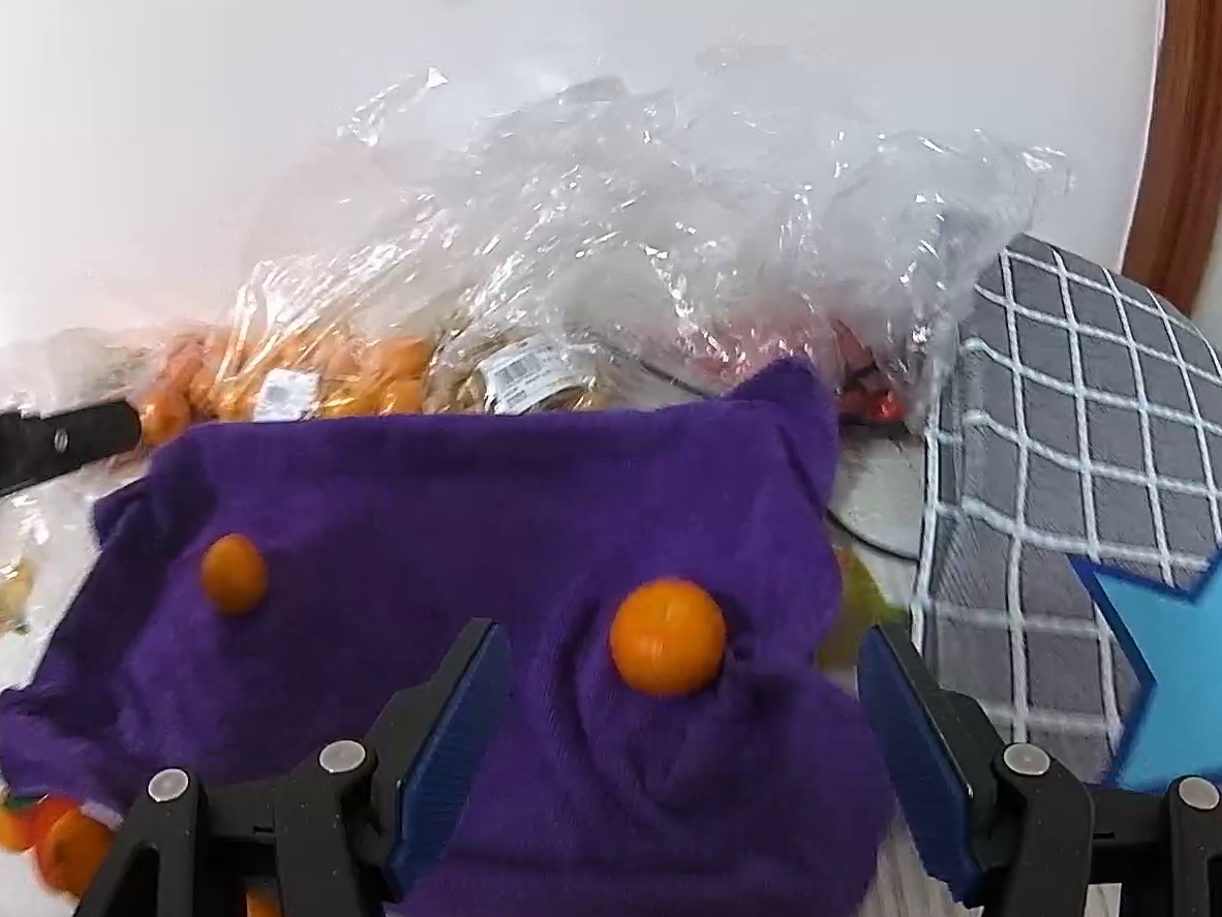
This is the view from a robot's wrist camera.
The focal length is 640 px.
Starting above the orange at (668, 634), does the gripper need to move left in the image to reach the blue star?

No.

Seen from the camera, does reaching the blue star from its left put the hand between the orange at (668, 634) and the blue star?

Yes.

Should a person facing the camera turn right to look at the grey checked cushion at (1087, 424)?

No.

If the grey checked cushion at (1087, 424) must leave the photo by the nearest side, which way does it travel, left or right?

Right.

